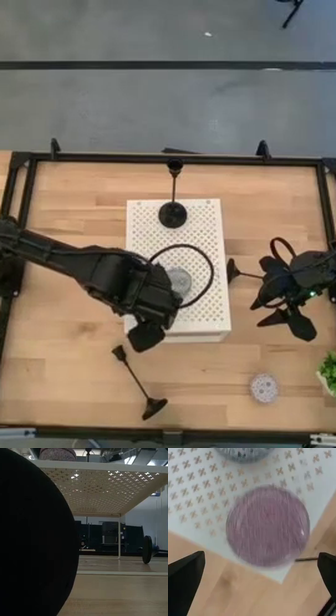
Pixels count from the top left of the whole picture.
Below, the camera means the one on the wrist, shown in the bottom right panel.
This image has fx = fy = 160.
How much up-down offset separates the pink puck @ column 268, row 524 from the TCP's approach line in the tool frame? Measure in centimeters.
1.9 cm up.
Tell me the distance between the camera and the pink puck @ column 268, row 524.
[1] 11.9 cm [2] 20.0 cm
1
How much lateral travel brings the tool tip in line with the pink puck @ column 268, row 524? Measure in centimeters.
0.7 cm to the right.
